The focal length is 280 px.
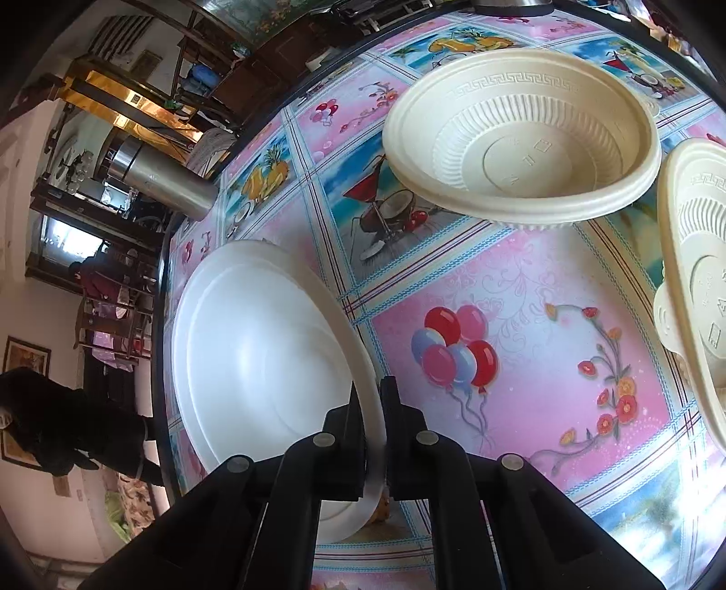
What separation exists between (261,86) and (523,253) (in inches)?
116.62

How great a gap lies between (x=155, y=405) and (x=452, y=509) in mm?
451

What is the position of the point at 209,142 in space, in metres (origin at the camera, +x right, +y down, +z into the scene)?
(-0.899, -0.951, 1.156)

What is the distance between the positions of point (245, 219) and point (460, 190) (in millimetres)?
258

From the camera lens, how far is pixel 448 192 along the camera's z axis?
0.312 feet

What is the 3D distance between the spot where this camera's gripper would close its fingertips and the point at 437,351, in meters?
0.04

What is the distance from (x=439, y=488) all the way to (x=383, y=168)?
0.20m

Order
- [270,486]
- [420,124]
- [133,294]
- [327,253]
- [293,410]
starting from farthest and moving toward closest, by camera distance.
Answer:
[133,294] > [327,253] > [293,410] > [420,124] > [270,486]

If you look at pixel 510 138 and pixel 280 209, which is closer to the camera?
pixel 510 138

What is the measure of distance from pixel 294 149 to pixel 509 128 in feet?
0.73

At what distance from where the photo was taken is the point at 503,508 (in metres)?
0.05

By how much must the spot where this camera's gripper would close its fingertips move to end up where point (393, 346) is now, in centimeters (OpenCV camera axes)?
(1.1, -1.9, 1.7)

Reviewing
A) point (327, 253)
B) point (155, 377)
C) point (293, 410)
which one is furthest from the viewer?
point (155, 377)

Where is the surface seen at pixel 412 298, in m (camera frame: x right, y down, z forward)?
(0.022, -0.007, 0.148)

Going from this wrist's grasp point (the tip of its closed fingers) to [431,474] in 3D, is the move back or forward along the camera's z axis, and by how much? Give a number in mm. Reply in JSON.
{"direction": "back", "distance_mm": 64}

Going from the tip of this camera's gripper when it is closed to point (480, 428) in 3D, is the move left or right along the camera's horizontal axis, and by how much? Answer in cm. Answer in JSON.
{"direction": "right", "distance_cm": 5.0}

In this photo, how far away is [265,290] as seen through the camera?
0.491 ft

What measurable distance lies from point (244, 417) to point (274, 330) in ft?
0.20

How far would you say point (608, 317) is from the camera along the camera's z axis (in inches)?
3.68

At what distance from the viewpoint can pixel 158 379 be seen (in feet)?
1.07

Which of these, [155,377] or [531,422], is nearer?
[531,422]

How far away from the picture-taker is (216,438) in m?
0.14

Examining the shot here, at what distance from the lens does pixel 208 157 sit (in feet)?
3.24

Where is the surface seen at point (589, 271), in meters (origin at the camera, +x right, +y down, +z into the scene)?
(0.104, -0.020, 0.102)

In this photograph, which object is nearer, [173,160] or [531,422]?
[531,422]

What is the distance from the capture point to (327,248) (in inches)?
7.51

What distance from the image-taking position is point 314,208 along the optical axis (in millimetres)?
213
